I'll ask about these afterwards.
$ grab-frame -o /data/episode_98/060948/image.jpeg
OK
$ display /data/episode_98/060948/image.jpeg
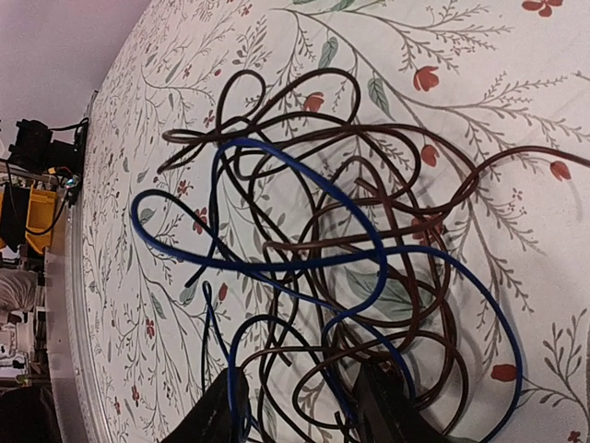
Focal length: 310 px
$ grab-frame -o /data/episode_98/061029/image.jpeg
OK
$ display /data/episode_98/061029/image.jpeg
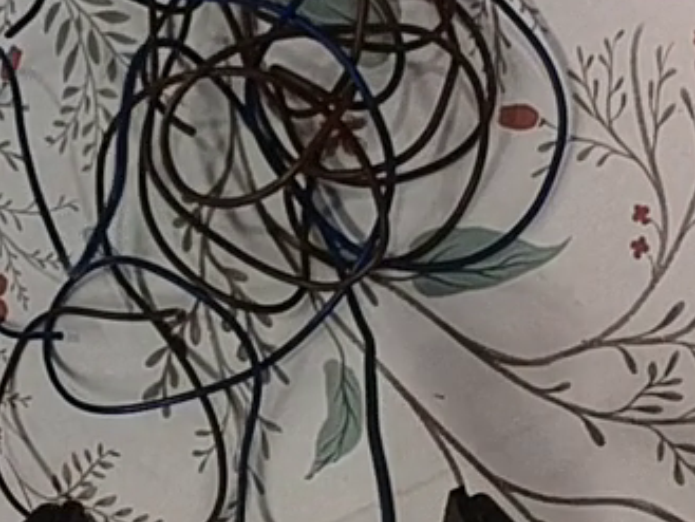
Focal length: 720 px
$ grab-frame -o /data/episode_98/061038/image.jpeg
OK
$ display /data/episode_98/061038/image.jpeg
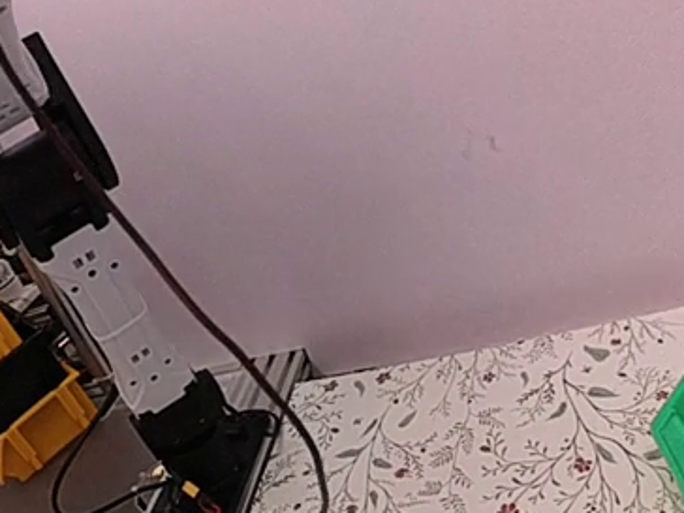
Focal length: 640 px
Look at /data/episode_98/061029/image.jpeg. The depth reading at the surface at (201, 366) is 6.4 inches.
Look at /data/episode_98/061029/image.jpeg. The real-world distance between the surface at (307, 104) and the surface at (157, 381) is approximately 2.9 inches.
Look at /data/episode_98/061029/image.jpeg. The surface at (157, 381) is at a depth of 6.5 inches.
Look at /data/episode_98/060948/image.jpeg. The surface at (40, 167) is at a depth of 17.0 inches.
